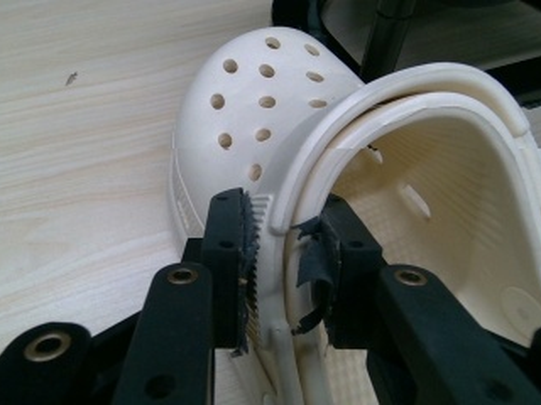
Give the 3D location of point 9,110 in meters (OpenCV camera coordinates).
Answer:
(-0.182, -0.064, 0.241)

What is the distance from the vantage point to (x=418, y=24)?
31.1 cm

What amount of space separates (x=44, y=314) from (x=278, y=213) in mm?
140

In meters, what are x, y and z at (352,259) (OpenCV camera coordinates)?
(0.017, 0.012, 0.077)

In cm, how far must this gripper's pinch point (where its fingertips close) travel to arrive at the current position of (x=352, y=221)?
3.1

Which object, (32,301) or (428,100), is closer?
(428,100)

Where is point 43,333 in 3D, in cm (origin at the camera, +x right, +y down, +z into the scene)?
(-3.7, 2.1, 5.7)

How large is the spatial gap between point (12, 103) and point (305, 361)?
0.27m

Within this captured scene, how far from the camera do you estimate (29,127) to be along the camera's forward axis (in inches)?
9.15

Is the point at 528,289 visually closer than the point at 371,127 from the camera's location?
No

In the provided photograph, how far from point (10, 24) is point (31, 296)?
26.9cm

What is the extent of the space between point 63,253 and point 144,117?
104 mm

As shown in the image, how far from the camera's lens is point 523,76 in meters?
0.26

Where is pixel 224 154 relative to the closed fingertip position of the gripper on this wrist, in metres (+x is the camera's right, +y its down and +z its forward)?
(-0.020, -0.026, 0.030)

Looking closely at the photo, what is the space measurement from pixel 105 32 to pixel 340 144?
0.946ft

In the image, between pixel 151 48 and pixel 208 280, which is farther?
pixel 151 48

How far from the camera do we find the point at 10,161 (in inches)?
8.47

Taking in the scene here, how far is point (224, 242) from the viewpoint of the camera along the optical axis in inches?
3.10

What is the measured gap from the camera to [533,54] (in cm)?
28.9

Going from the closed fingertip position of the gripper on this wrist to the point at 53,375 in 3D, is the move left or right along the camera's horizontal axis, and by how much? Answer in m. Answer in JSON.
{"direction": "left", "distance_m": 0.032}

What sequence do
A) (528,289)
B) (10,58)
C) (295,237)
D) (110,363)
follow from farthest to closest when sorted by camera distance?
(10,58)
(528,289)
(295,237)
(110,363)

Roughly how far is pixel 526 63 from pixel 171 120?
0.24m

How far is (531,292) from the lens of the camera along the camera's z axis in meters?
0.12

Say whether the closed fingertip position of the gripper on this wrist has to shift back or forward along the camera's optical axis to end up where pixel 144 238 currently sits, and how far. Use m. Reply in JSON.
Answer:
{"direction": "forward", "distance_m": 0.074}

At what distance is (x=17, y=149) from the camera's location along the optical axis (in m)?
0.22

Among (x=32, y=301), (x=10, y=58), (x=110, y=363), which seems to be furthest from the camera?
(x=10, y=58)

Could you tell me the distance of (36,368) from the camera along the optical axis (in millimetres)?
50
